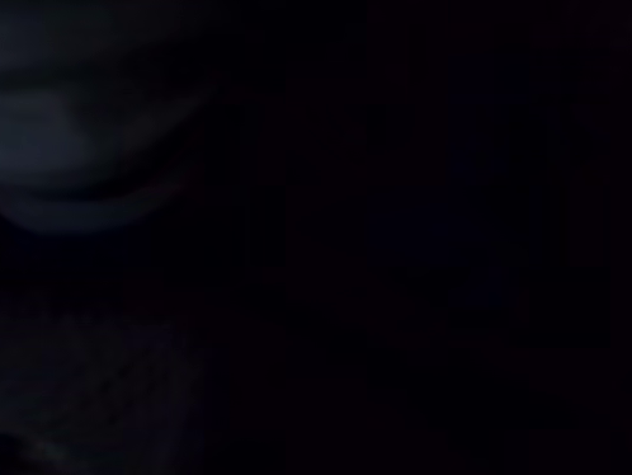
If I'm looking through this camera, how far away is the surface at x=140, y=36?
~4.7 centimeters
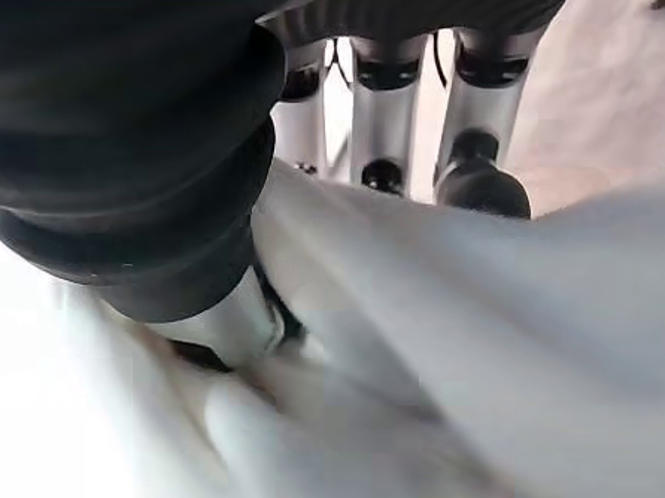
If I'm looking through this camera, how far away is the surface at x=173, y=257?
~6.0 centimeters
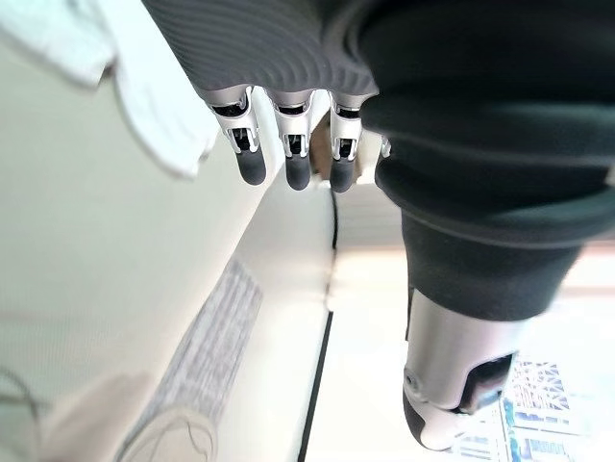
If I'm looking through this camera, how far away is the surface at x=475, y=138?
~4.7 centimeters
